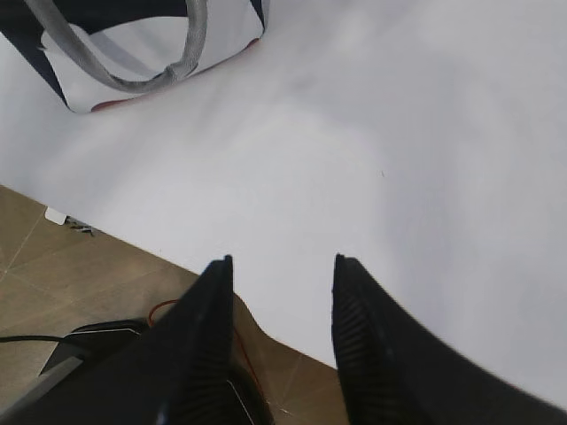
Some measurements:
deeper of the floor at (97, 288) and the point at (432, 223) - The floor at (97, 288).
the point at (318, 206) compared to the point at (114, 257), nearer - The point at (318, 206).
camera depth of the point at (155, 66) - 16.5 in.
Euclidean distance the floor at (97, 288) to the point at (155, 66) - 40.0 in.
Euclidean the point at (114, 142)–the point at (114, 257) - 35.2 in.
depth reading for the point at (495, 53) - 19.3 in.
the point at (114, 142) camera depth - 18.7 in.
